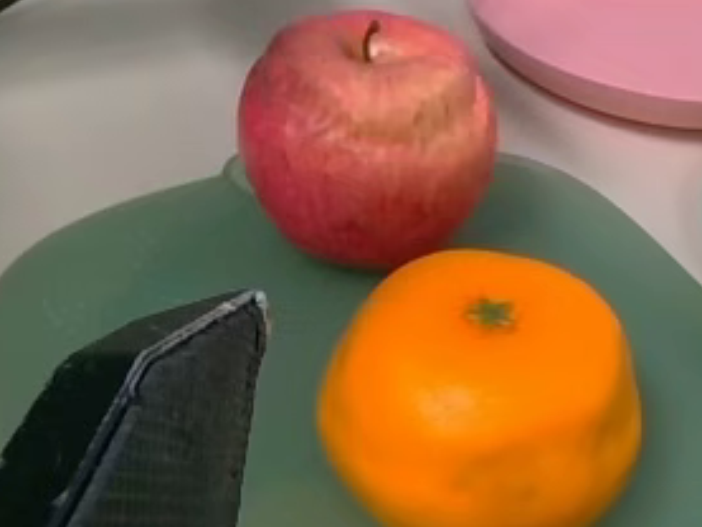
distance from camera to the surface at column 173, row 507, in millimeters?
79
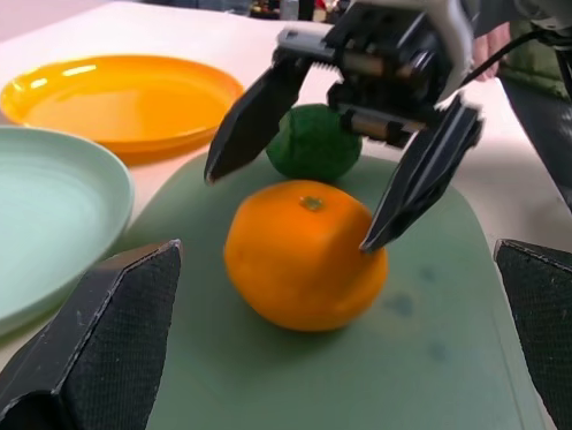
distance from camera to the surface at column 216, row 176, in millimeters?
208
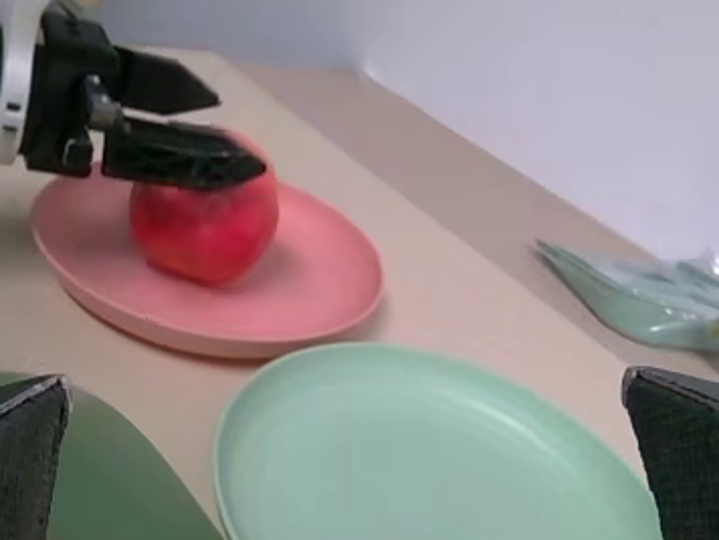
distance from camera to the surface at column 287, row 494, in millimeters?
311
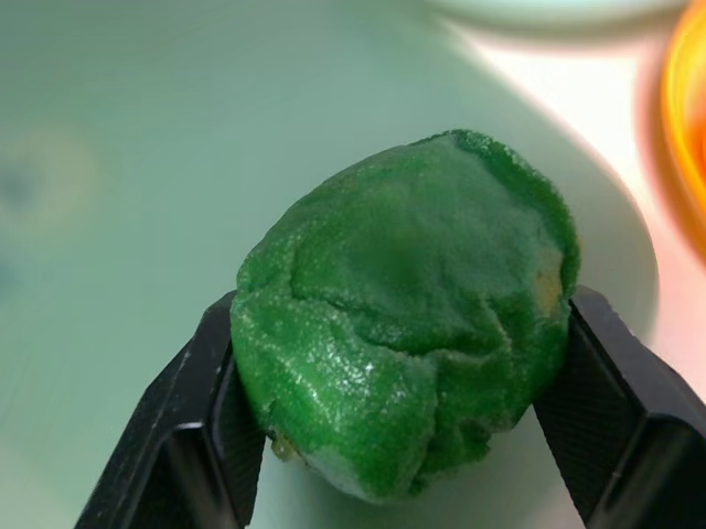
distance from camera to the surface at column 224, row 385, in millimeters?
64
